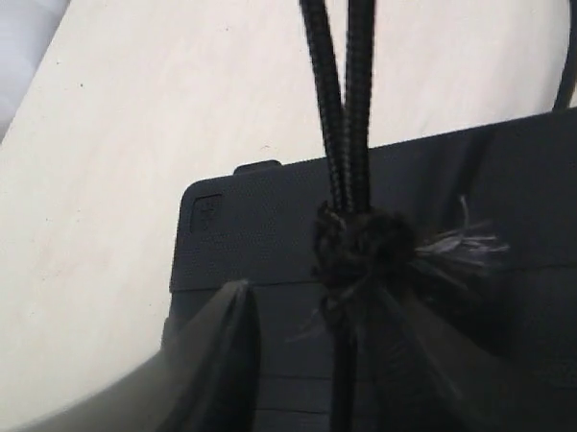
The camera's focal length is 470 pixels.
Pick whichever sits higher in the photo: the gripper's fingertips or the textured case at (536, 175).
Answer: the textured case at (536, 175)
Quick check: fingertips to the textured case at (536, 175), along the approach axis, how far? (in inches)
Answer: around 2.3 in
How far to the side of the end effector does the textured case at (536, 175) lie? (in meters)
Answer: 0.079 m right
